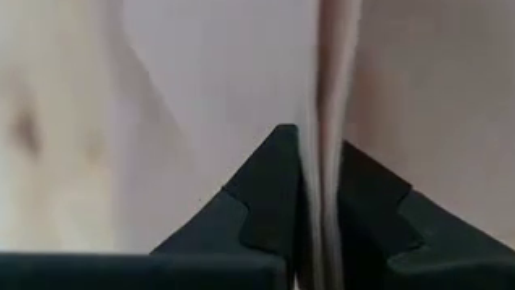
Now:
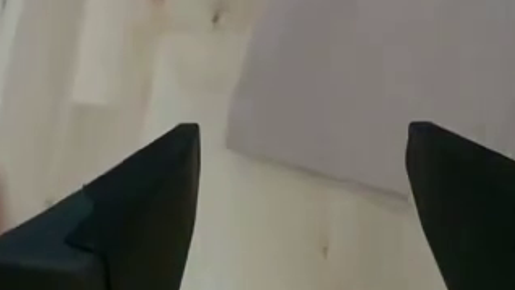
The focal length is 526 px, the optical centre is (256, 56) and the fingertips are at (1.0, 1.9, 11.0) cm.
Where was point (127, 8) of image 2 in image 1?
[11, 181]
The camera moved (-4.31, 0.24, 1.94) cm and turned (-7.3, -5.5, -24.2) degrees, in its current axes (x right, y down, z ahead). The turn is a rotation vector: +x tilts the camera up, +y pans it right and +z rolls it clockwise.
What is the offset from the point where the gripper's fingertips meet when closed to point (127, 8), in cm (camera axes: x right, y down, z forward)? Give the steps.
Match in image 1: (11, 181)
Lens distortion: small
Corrected for the turn = (11, 181) rotated by (7.3, 5.5, 24.2) degrees = (56, 15)
Disparity in x = 56 - 127 = -71 px
Pixels from centre = 56 - 256 = -200 px
Depth = (focal length * move right - pixels from centre * move ahead) / disparity = (526 * (-4.31) - (-200) * 1.94) / (-71) = (-2267.06 - (-388)) / (-71) = -1879.06 / (-71) = 26.5 cm
Right of the camera = (x - centre x) * depth / focal length = (127 - 256) * 26.5 / 526 = -6.5 cm
Down from the camera = (y - centre y) * depth / focal length = (8 - 56) * 26.5 / 526 = -2.4 cm
From the fingertips = (right, down, depth) - fingertips = (-6.5, -2.4, 26.5) - (1.0, 1.9, 11.0) = (-7.5, -4.3, 15.5) cm
Between the fingers? no
